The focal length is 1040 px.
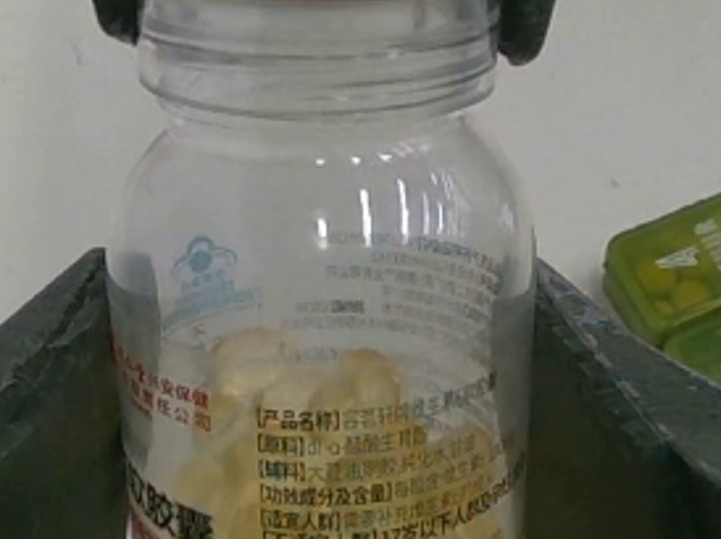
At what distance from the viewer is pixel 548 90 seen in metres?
0.32

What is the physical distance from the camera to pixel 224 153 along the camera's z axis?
103mm

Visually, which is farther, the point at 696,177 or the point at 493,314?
the point at 696,177

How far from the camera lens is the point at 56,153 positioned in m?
0.32

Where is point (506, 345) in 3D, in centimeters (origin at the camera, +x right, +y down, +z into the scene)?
(1.6, 0.8, 11.7)

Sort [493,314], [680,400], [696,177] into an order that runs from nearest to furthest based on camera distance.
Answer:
[680,400] < [493,314] < [696,177]

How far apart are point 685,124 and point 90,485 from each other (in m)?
0.24

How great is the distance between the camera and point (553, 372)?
0.11m

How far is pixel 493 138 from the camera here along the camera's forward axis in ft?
1.03

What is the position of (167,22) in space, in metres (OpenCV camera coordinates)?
(-0.019, -0.024, 0.100)

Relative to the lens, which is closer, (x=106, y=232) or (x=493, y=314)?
(x=493, y=314)

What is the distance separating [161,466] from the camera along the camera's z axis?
114mm

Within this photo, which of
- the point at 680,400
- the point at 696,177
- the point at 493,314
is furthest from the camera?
the point at 696,177

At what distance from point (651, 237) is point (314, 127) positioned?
0.18m

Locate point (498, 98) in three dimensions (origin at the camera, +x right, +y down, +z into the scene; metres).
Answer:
(0.043, -0.054, 0.320)

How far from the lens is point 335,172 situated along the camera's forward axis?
103 mm

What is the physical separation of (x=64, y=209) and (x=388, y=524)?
22.5 centimetres

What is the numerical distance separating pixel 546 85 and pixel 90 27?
0.504 feet

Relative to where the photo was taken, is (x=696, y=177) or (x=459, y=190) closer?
(x=459, y=190)

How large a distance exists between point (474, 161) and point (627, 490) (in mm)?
43

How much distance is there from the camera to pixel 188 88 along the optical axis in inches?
3.98

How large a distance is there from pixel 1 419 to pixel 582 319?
0.203 ft

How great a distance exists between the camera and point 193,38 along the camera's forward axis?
98mm
